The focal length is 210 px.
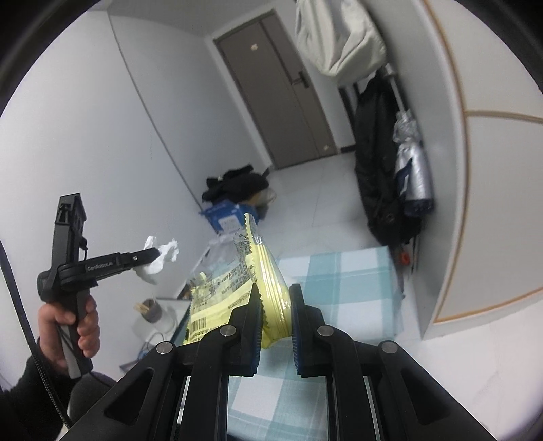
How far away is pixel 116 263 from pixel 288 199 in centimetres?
162.4

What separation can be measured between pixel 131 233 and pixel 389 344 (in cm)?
118.5

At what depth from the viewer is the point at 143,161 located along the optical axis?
101.3 cm

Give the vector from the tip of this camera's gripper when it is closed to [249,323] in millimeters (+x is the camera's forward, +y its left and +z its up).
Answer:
(-44, 13, -2)

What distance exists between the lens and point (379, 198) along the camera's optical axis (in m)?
0.46

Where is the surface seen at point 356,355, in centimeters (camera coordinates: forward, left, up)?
(6.1, -2.8, -4.2)

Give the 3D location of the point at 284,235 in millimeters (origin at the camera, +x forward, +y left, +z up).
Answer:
(1342, -48, 3)

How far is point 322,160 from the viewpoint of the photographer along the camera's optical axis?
2.26 meters

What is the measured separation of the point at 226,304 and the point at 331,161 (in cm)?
221.2

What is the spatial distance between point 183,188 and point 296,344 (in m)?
1.44

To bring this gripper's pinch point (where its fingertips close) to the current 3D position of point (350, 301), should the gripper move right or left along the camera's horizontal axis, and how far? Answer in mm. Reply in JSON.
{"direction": "right", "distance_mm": 123}

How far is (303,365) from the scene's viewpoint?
6.3cm

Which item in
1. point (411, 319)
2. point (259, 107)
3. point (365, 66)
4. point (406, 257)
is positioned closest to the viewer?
point (365, 66)

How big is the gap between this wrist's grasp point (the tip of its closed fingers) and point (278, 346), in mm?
237

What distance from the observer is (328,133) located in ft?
6.96

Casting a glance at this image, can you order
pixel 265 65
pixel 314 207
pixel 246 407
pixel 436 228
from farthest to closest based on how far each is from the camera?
pixel 265 65
pixel 314 207
pixel 436 228
pixel 246 407

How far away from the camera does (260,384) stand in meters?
0.27

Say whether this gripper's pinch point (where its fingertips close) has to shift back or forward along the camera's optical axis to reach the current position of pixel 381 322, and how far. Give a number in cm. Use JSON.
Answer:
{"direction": "forward", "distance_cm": 13.9}

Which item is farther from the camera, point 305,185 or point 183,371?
point 305,185

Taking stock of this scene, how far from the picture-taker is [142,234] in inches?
38.80

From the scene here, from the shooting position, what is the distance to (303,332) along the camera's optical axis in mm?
78

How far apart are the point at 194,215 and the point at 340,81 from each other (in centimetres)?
126.1

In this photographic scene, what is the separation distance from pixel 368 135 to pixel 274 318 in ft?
1.40

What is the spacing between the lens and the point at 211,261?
118.2cm

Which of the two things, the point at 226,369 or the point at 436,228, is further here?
the point at 436,228

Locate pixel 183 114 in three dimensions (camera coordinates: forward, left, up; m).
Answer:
(1.339, 0.734, 0.957)

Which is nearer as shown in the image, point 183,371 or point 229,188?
point 183,371
